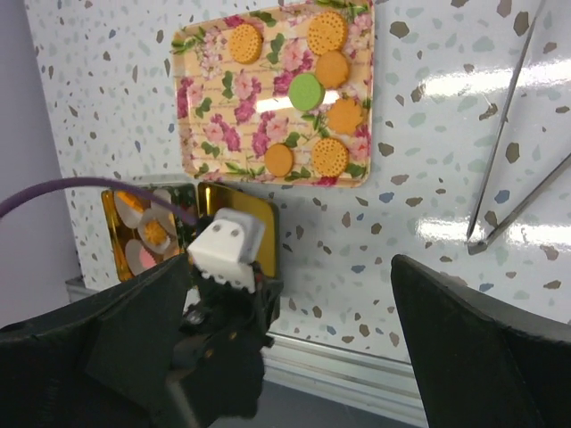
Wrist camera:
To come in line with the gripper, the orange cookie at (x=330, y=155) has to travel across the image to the left.
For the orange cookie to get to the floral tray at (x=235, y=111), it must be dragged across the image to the left.
